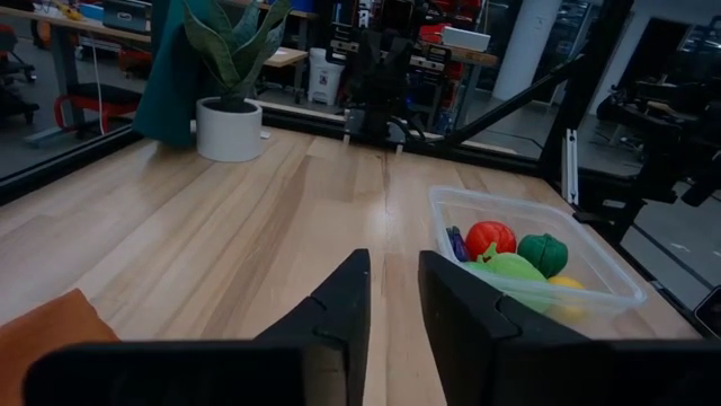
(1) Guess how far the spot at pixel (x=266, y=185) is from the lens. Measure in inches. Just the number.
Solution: 20.4
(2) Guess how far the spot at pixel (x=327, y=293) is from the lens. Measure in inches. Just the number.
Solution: 3.0
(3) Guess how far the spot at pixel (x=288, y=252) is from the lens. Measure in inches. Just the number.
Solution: 15.3
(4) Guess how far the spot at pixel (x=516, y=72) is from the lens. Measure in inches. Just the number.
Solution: 199.1
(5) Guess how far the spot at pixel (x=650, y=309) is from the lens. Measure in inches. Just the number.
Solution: 16.4
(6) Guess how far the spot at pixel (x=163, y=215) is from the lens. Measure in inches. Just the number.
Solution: 15.9
